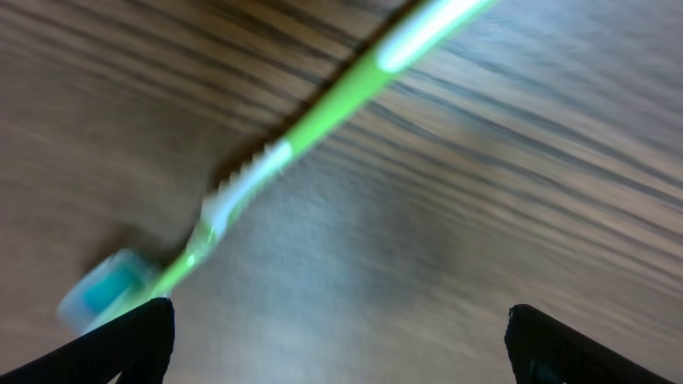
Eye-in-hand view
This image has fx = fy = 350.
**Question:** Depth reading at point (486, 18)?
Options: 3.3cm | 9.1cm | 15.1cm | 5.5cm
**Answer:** 9.1cm

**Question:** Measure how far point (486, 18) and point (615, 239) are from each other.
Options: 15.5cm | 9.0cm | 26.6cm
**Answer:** 9.0cm

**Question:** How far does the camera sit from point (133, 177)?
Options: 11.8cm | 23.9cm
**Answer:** 11.8cm

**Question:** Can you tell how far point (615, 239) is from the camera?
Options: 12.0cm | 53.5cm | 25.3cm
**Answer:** 12.0cm

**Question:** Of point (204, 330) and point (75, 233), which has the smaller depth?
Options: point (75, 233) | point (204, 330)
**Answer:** point (75, 233)

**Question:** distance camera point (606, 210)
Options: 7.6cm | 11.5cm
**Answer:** 11.5cm

